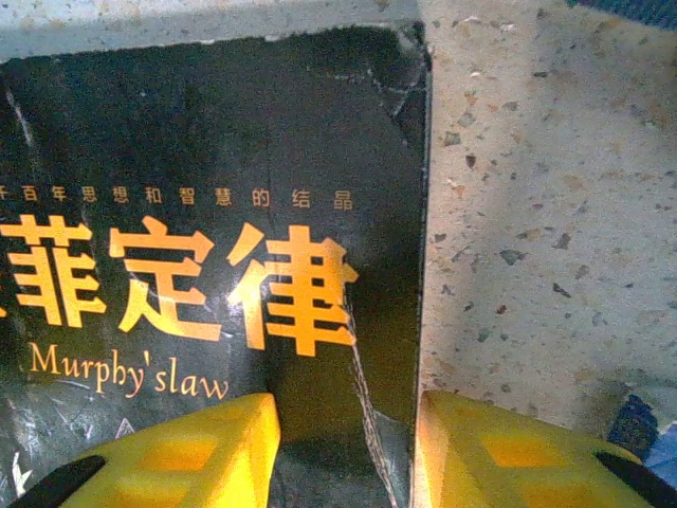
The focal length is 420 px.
Prompt: How far do you reckon the cover at column 191, row 180 is from point column 289, row 152? Tell me briefly.
Response: About 2.2 cm, straight-line.

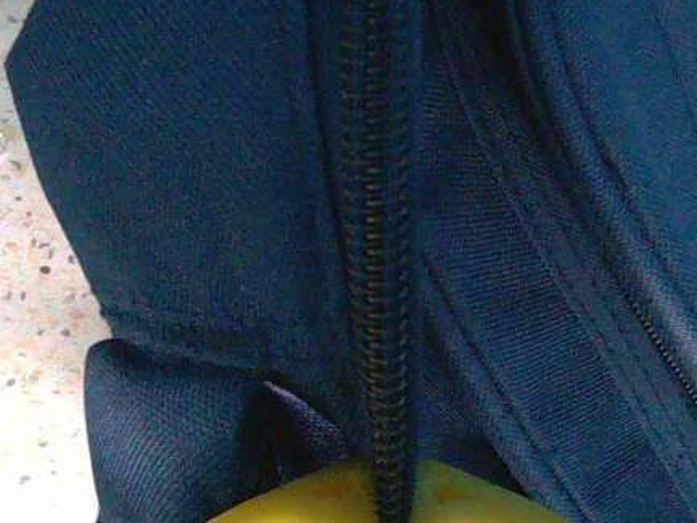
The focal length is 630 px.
Prompt: How far do you reckon point column 657, row 267 is from point column 598, row 174? Tell me briefly.
Response: About 2.1 cm, straight-line.

